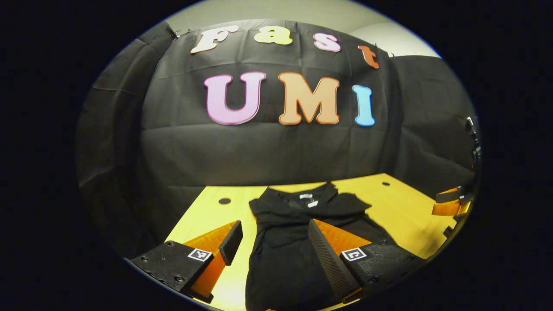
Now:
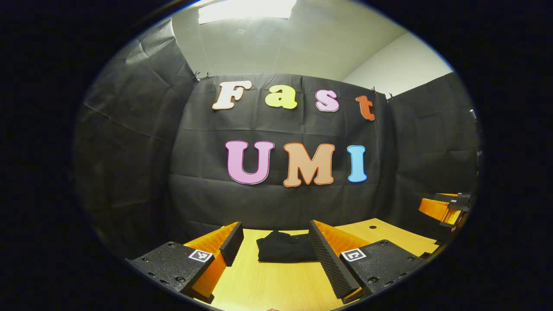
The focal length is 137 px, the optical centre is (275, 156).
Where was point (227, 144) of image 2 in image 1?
[206, 81]
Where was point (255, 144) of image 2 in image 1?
[242, 76]
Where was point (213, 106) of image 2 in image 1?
[192, 50]
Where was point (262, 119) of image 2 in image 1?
[249, 53]
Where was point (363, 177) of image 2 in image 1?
[372, 121]
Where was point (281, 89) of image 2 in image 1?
[272, 29]
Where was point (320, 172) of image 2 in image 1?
[323, 108]
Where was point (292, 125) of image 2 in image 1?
[287, 58]
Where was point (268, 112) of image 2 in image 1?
[258, 47]
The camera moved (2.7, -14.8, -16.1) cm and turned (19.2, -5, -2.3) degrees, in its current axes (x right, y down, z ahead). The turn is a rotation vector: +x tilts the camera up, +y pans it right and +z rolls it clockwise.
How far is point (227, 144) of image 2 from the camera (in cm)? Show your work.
In image 1: (206, 81)
Lens distortion: too large to triangulate
Depth by eye ~ 82.1 cm
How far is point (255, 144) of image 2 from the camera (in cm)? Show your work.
In image 1: (242, 76)
Lens distortion: too large to triangulate
Depth by eye ~ 82.8 cm
